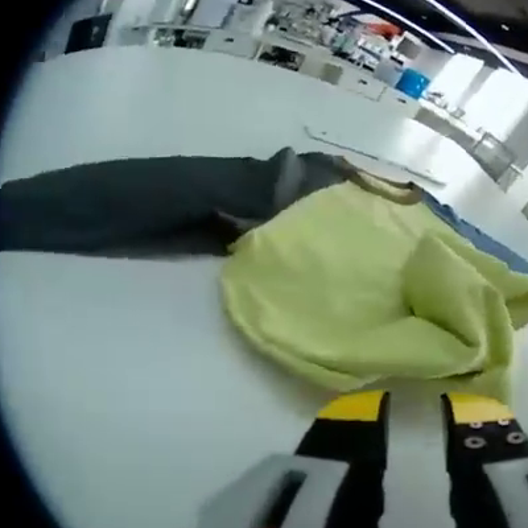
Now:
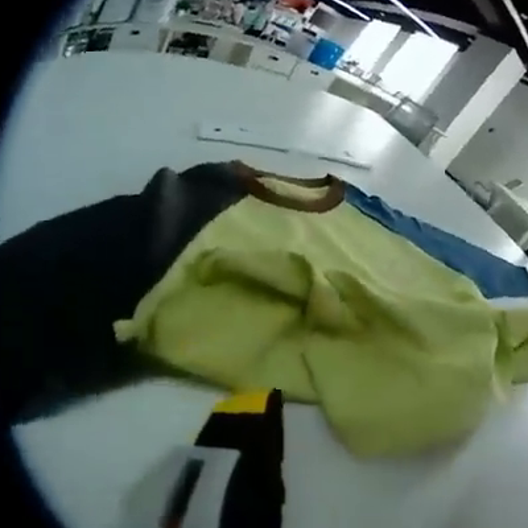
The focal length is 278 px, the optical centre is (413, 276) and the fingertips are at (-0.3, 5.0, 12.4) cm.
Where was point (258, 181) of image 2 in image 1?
[357, 173]
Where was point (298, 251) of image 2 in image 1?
[382, 227]
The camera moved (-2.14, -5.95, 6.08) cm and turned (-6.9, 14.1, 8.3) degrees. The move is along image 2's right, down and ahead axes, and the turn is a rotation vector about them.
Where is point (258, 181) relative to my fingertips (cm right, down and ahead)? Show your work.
In image 1: (357, 173)
Lens distortion: too large to triangulate
Depth by eye ≈ 22.2 cm
Right of the camera ≈ -14.7 cm
Down from the camera ≈ -9.0 cm
Offset = (right, down, depth) - fingertips = (-14.7, -9.0, 22.2) - (-0.3, 5.0, 12.4) = (-14.4, -14.0, 9.8) cm
Between the fingers? no
